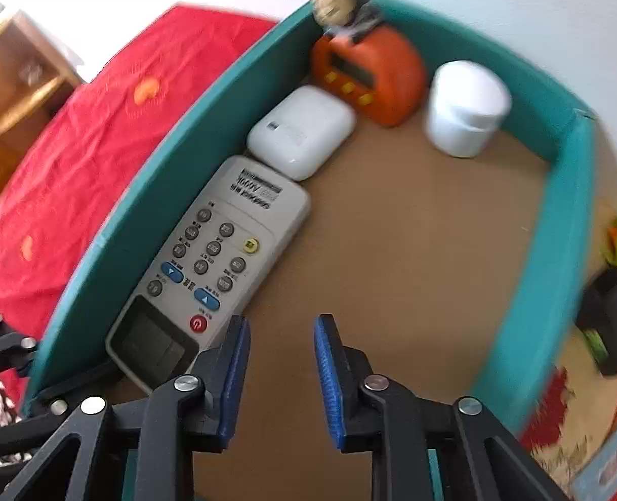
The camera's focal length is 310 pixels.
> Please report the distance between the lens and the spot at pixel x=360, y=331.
0.149 m, roughly.
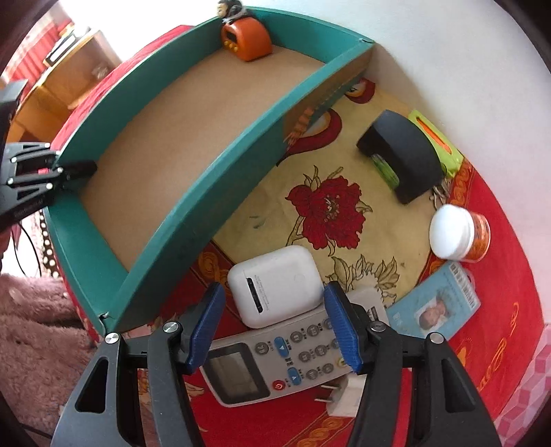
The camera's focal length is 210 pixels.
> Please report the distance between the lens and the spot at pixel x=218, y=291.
0.100 m, roughly.
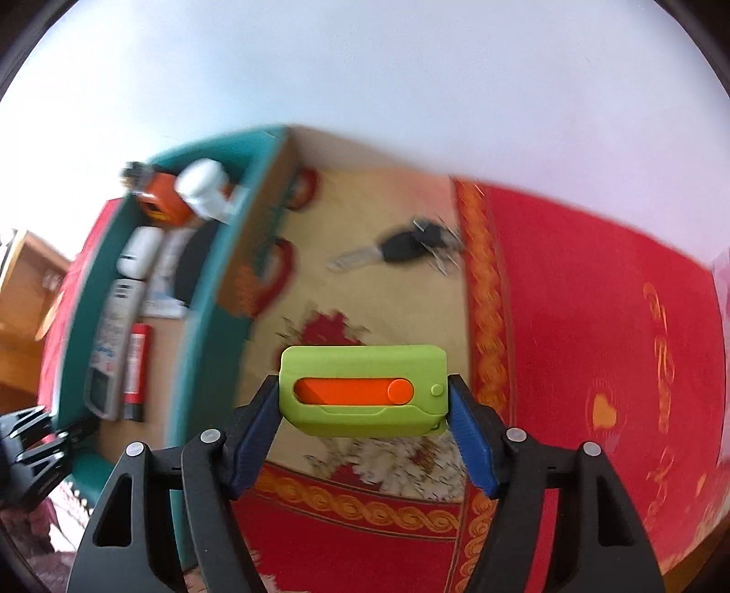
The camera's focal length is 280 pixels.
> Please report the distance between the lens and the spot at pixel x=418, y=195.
0.253 m, roughly.
